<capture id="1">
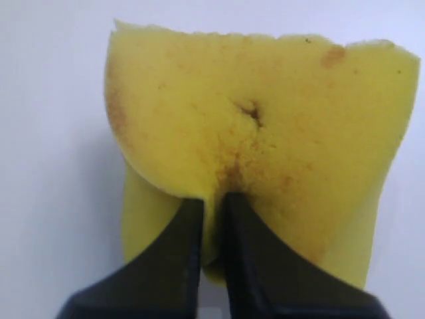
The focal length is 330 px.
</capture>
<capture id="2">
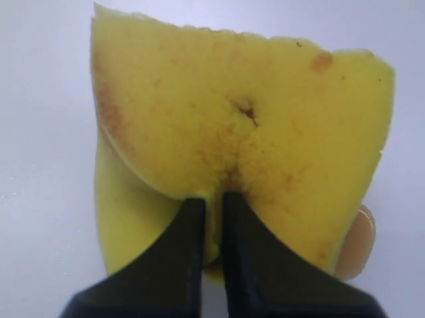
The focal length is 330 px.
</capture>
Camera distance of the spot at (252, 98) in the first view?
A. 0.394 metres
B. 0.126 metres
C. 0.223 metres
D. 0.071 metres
B. 0.126 metres
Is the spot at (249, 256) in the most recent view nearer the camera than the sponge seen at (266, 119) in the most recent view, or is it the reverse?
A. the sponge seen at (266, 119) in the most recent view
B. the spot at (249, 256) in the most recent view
B. the spot at (249, 256) in the most recent view
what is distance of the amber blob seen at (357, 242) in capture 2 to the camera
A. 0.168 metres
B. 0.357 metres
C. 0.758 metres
A. 0.168 metres
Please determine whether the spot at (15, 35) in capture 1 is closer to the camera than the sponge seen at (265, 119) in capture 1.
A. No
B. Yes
A. No
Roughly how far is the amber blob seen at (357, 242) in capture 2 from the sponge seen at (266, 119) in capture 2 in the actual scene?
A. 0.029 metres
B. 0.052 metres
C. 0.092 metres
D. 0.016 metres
C. 0.092 metres
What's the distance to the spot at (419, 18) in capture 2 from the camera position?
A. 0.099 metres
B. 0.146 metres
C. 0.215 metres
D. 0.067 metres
C. 0.215 metres
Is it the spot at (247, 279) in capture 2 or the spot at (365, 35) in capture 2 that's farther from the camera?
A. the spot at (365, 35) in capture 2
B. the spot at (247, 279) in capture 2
A. the spot at (365, 35) in capture 2
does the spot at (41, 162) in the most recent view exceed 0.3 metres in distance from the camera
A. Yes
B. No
B. No
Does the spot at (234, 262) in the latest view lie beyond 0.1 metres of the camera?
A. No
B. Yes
A. No
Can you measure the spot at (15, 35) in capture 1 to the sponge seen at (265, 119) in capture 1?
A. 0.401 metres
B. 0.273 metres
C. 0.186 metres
C. 0.186 metres
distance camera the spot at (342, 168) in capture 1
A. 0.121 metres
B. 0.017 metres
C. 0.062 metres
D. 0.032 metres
A. 0.121 metres
